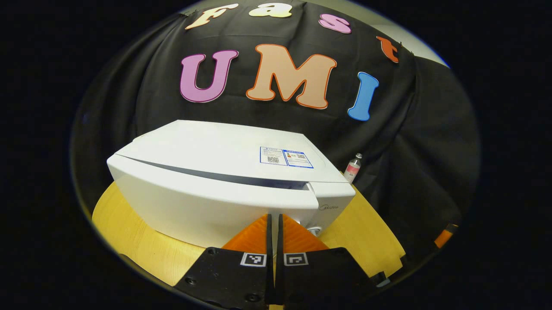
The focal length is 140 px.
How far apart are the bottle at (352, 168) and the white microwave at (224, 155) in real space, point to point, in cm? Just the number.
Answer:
51.9
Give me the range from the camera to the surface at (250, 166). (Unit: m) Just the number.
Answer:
0.172
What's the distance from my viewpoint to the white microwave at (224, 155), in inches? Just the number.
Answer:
7.3
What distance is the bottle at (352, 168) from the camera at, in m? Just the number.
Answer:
0.514
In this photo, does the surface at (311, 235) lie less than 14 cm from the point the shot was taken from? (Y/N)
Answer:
Y
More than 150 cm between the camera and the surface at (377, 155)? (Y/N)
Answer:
N
